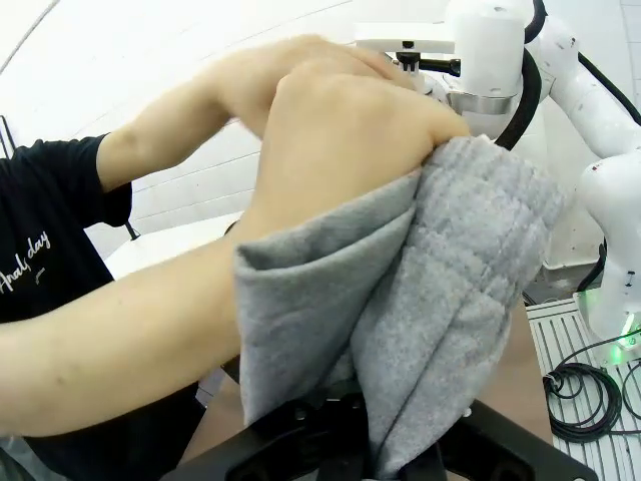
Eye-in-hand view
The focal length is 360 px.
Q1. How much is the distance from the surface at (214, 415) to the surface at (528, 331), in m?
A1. About 0.583 m.

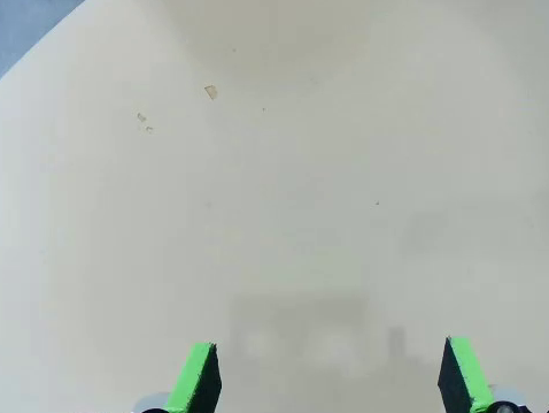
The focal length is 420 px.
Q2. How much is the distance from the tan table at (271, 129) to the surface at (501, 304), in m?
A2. About 0.181 m.

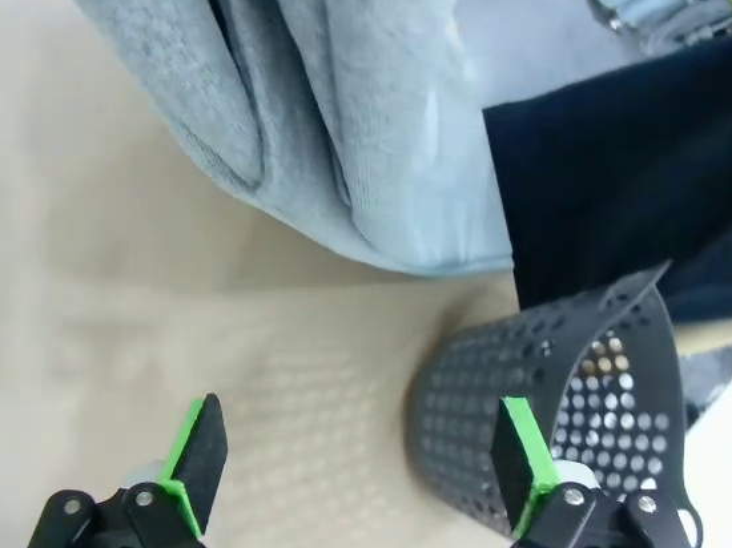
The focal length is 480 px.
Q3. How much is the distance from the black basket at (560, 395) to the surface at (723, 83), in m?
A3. About 0.355 m.

